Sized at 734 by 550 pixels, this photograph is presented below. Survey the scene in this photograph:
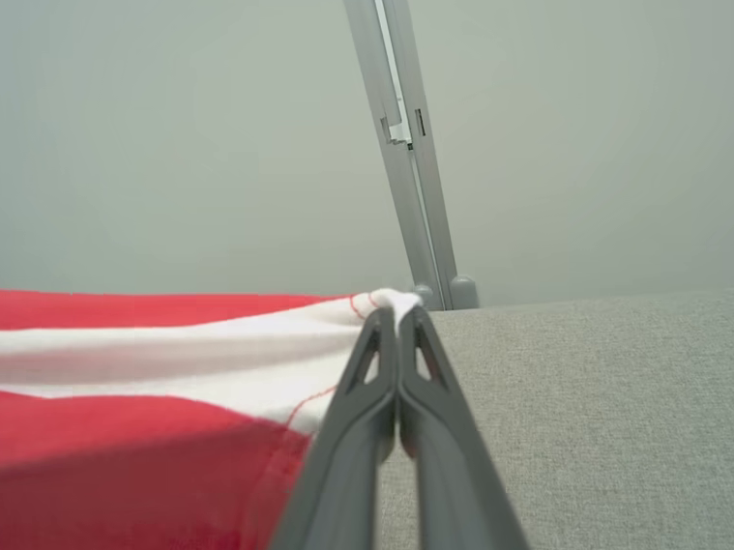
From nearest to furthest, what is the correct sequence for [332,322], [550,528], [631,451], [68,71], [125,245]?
[332,322], [550,528], [631,451], [68,71], [125,245]

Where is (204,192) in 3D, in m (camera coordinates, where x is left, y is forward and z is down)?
(0.267, 0.795, -0.136)

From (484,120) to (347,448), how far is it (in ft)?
2.088

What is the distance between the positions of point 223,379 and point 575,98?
2.006ft

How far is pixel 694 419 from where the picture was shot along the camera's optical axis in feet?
0.830

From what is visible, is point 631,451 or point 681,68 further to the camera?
point 681,68

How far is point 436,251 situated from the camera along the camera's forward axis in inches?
29.29

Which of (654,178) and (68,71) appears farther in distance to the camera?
(68,71)

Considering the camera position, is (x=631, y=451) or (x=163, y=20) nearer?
(x=631, y=451)

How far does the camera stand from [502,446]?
0.882 feet

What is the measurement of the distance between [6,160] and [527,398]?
99.5 centimetres

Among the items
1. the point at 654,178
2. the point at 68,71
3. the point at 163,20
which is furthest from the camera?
the point at 68,71

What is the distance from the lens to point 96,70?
745 mm

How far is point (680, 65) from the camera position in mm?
548

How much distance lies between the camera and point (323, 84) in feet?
2.188

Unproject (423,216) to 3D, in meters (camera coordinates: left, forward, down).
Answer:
(-0.086, 0.721, -0.090)

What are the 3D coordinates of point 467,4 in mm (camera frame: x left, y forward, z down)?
(-125, 584, -335)

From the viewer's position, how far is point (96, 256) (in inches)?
36.32

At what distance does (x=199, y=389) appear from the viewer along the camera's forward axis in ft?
0.424

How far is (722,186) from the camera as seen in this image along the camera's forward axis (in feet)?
1.932

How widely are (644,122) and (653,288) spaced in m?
0.236

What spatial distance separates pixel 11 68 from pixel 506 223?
83.3 cm
